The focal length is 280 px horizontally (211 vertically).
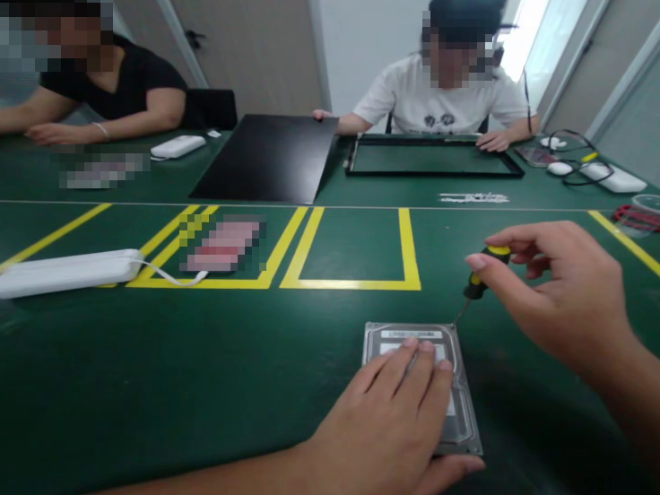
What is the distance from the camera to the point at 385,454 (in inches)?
7.00

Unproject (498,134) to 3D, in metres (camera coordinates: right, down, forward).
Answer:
(0.488, -0.439, 0.763)

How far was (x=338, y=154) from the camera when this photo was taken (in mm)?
909

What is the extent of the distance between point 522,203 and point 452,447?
0.57 meters

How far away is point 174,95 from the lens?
1141 mm

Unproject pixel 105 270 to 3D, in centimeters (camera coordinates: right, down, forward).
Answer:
(-29.5, 4.4, 44.6)

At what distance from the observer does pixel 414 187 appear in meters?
0.64

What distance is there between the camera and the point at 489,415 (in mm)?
231

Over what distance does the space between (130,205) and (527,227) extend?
0.75 metres

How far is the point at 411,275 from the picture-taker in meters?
0.40

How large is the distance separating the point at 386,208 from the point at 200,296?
1.239 feet

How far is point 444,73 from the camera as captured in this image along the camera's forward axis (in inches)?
30.99

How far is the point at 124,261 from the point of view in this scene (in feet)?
1.50

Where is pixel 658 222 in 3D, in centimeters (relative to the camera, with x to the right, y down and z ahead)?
(58.1, -6.4, 40.4)

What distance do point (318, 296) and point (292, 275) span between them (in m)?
0.06

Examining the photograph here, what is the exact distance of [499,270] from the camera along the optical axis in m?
0.17
